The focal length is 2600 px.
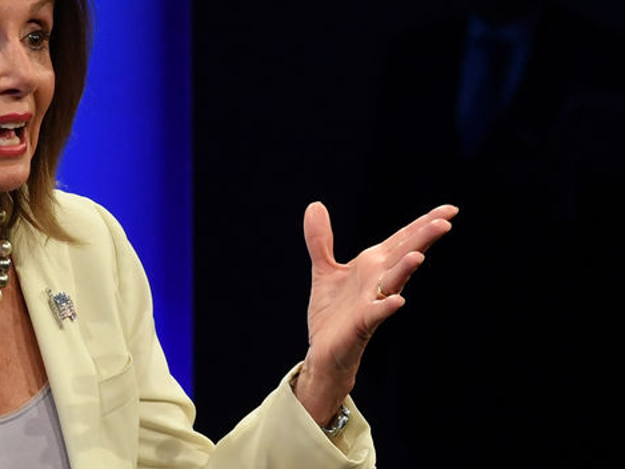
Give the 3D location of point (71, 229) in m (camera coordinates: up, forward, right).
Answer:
(0.01, 3.76, -0.35)

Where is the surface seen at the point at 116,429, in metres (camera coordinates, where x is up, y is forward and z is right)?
(-0.27, 3.57, -0.27)

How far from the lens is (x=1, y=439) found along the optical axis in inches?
131

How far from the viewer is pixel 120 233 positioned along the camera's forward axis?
3881 millimetres

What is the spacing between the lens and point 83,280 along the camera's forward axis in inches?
146

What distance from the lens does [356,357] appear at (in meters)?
3.39

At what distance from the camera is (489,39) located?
17.3ft

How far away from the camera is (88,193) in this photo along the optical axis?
572 cm

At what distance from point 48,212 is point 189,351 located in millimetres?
2498

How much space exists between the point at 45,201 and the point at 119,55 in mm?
2210

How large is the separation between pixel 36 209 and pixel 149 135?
234 centimetres

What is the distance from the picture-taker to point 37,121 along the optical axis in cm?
354

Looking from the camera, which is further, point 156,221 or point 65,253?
point 156,221

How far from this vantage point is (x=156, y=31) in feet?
19.7

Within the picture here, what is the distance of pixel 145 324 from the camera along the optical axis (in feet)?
12.6

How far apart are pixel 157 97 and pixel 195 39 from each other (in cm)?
26

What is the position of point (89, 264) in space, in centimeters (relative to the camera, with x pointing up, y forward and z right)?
(-4, 373, -32)

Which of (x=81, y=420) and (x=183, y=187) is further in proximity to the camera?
(x=183, y=187)

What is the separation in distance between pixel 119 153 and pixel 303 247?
0.47 metres

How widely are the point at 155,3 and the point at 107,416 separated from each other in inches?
99.9

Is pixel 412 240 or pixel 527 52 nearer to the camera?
pixel 412 240
